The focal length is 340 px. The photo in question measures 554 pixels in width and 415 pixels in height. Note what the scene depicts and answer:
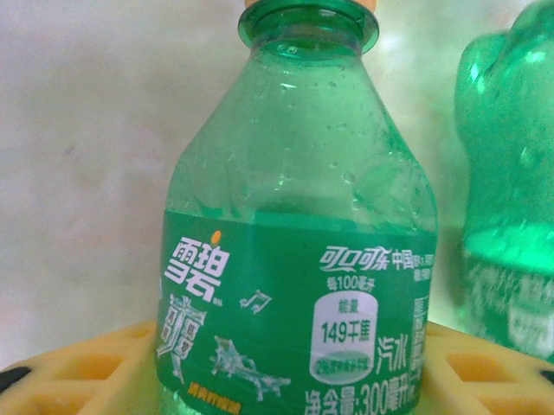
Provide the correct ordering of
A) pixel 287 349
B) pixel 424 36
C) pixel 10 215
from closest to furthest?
pixel 287 349
pixel 10 215
pixel 424 36

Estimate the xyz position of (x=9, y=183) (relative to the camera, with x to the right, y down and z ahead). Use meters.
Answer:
(-0.076, -0.007, 0.096)

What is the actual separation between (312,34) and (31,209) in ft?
0.297

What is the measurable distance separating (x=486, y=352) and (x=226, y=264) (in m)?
0.053

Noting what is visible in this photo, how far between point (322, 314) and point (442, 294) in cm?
9.8

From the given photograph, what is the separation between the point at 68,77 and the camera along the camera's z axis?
0.099 meters

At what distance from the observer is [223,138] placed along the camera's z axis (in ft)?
0.204

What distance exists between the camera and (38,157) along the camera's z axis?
98 millimetres

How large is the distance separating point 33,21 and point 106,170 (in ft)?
0.154

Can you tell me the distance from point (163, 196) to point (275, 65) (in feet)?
0.187

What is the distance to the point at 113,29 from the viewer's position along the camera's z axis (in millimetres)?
102

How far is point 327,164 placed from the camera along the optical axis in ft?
0.182

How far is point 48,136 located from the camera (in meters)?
0.098

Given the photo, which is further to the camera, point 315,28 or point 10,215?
point 10,215

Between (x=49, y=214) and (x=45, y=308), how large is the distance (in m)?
0.027

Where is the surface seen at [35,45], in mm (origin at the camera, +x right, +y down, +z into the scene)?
(-70, -47, 97)

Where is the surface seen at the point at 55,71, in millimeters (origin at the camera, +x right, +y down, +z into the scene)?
(-65, -40, 98)

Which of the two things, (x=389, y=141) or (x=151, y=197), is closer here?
(x=389, y=141)

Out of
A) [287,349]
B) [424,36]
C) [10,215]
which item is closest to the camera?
[287,349]

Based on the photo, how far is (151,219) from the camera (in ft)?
0.343

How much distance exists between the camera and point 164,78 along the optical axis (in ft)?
0.344

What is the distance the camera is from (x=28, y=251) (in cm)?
9.7

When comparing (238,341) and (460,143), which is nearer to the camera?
(238,341)
